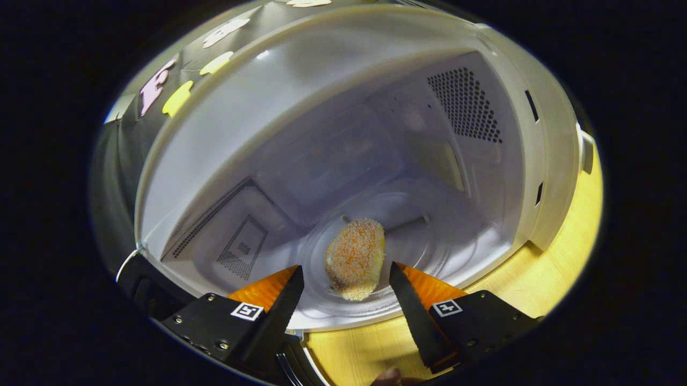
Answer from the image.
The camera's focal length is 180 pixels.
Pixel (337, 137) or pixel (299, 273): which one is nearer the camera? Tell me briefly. Pixel (299, 273) is nearer the lens.
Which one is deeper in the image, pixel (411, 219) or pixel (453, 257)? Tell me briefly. That's pixel (411, 219).
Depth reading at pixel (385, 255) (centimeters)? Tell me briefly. About 17.7 cm from the camera.
